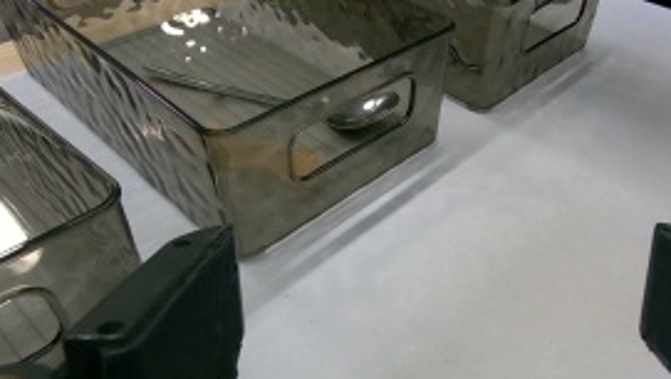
Operator: Has the spot at x=3, y=219 got more than 20 cm of space between it and the camera?
Robot: yes
Operator: Has the spot at x=649, y=53 got more than 100 cm of space between it and the camera?
Robot: no
Operator: Has the spot at x=617, y=174 got more than 70 cm of space between it and the camera?
Robot: no
Operator: Has the spot at x=637, y=122 got more than 21 cm of space between it and the camera?
Robot: yes
Operator: Has the spot at x=590, y=182 got more than 59 cm of space between it and the camera?
Robot: no
Operator: Has the spot at x=330, y=95 got more than 57 cm of space between it and the camera?
Robot: no
Operator: does the camera sit more than 18 cm from the spot at x=224, y=120
Robot: yes
Operator: How far from the spot at x=649, y=53 is the spot at x=590, y=182?
Robot: ~19.7 cm
